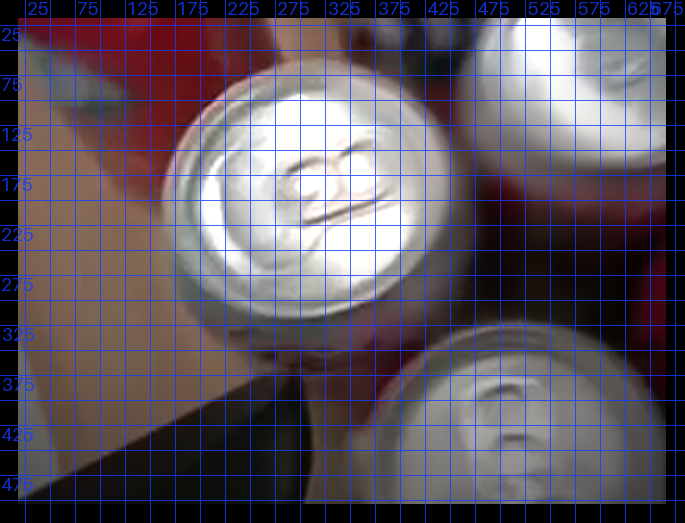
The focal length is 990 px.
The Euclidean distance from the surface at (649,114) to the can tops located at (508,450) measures 7.1cm.
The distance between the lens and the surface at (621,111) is 19.0cm.
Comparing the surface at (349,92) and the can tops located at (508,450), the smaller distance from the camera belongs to the can tops located at (508,450).
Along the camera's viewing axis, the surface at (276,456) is 9.9cm out.
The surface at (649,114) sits 18.7cm from the camera.
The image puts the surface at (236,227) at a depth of 20.5cm.
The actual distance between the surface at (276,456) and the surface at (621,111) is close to 12.0cm.
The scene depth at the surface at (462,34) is 24.8cm.
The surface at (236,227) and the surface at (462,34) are 8.3cm apart.
